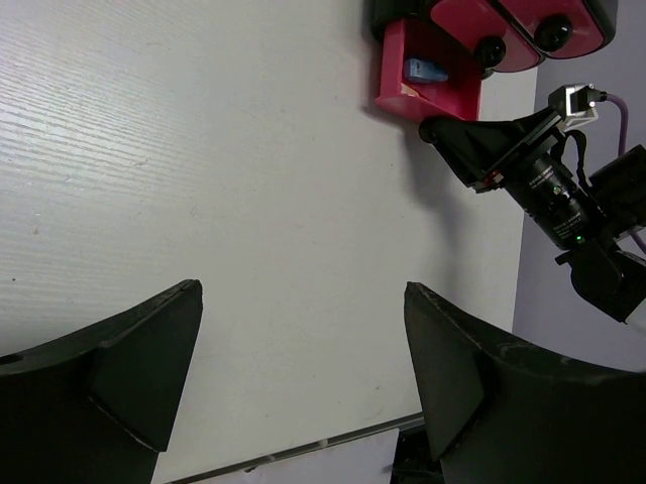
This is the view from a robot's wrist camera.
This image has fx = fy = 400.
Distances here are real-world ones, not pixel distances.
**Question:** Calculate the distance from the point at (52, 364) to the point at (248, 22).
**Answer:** 31.8 centimeters.

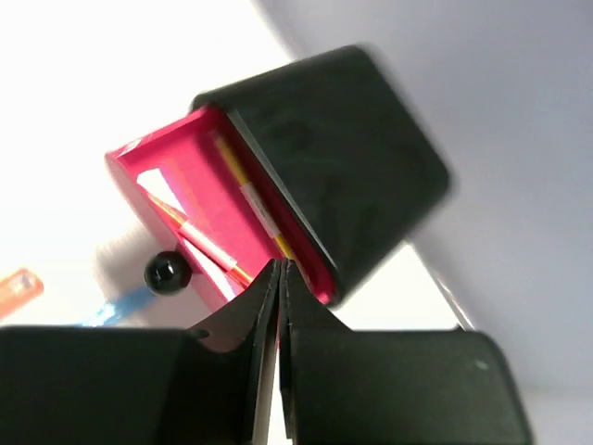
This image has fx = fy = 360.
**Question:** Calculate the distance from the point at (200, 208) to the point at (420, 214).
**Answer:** 19.2 centimeters.

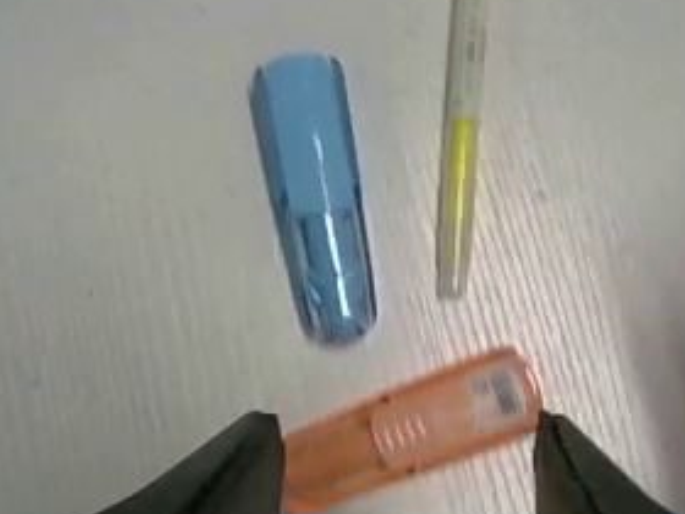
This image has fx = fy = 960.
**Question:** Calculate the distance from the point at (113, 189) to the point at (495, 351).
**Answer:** 12.2 centimeters.

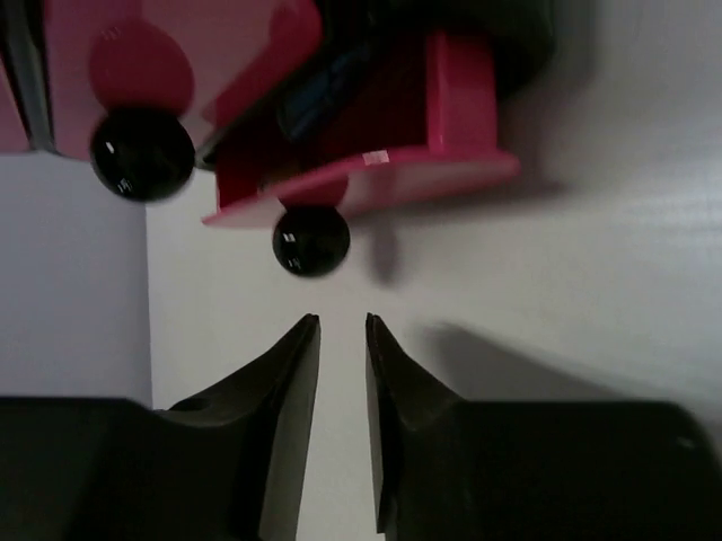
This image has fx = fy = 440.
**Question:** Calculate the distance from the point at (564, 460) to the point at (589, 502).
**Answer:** 0.3 centimeters.

